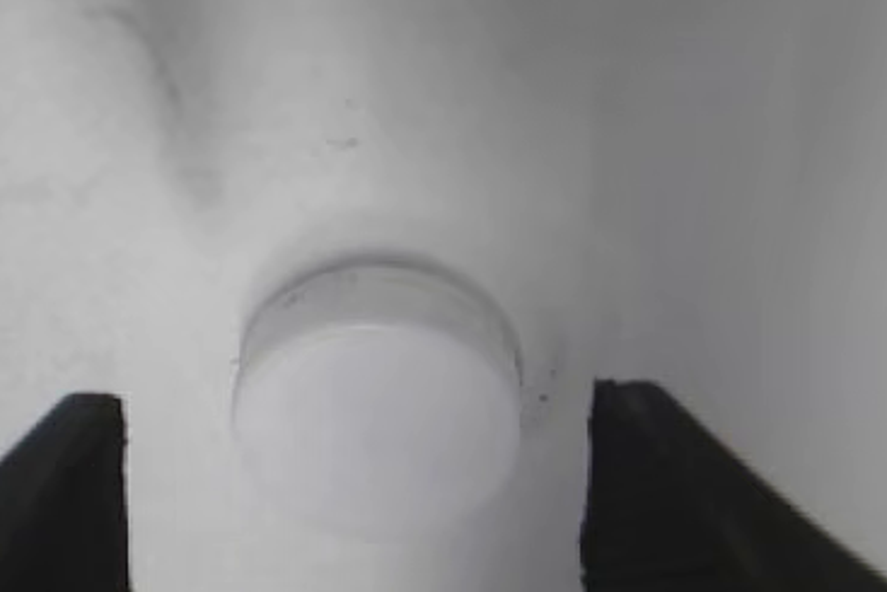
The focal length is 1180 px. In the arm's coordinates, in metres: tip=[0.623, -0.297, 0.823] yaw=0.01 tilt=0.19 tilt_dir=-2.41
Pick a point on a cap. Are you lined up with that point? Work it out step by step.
Cap: at (378, 397)
Where the gripper would land: (392, 288)
Offset right in the image ≈ -0.001 m
Offset up in the image ≈ -0.014 m
Image right, in the arm's axes = (cos(yaw), sin(yaw)) = (cos(0.01), sin(0.01)) = (1.000, 0.010)
Image up, in the arm's axes = (-sin(yaw), cos(yaw)) = (-0.010, 1.000)
Move = offset right × image right + offset up × image up = -0.001 × (1.000, 0.010) + (-0.014) × (-0.010, 1.000) = (-0.001, -0.014) m
Target = tip + move = (0.623, -0.297) + (-0.001, -0.014) = (0.622, -0.311) m
Length of the move = √((-0.001)² + (-0.014)²) = 0.014 m
Lined up (within 0.02 m)? 0.014 < 0.02, so yes
